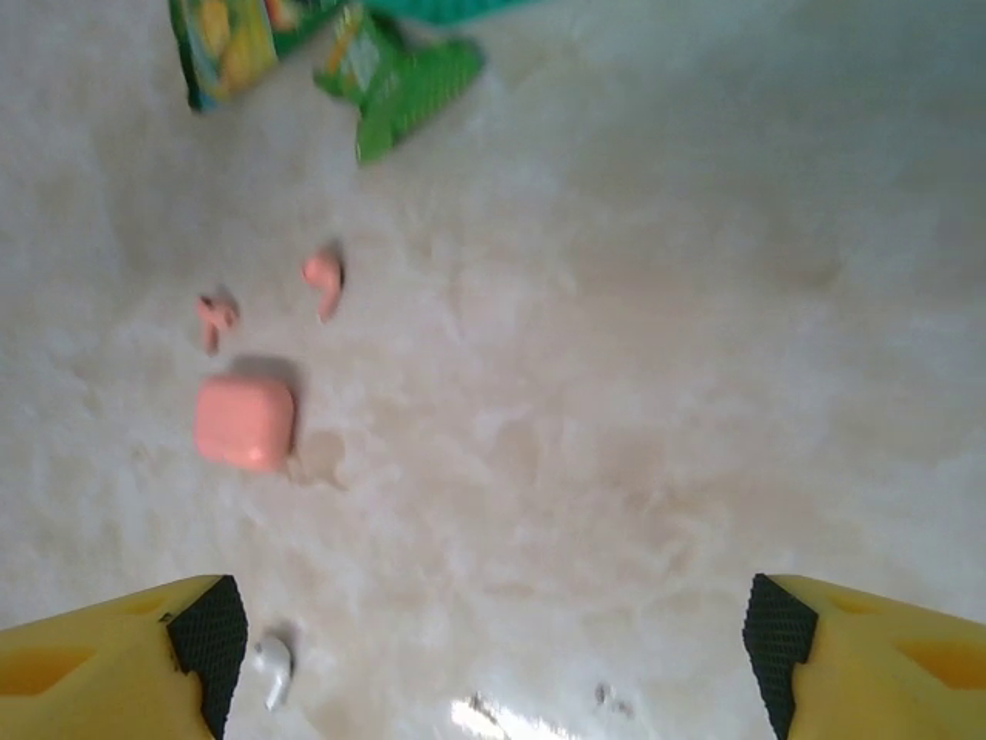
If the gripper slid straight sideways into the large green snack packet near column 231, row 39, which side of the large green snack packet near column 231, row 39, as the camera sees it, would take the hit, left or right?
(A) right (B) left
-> A
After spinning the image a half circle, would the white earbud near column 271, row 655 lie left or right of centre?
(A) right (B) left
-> A
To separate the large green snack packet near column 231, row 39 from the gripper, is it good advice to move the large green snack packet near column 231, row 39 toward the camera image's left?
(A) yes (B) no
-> A
